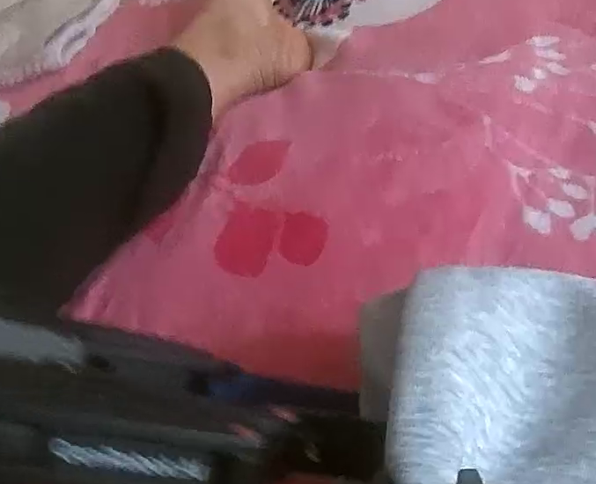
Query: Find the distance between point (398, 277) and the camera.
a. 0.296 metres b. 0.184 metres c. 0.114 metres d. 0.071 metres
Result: a
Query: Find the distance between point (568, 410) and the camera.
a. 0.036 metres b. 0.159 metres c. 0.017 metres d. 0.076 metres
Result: b
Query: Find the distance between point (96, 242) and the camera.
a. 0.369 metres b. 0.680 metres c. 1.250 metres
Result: a
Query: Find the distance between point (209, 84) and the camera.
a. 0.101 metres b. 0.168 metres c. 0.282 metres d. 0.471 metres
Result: d
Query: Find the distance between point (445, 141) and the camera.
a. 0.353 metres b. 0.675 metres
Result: a
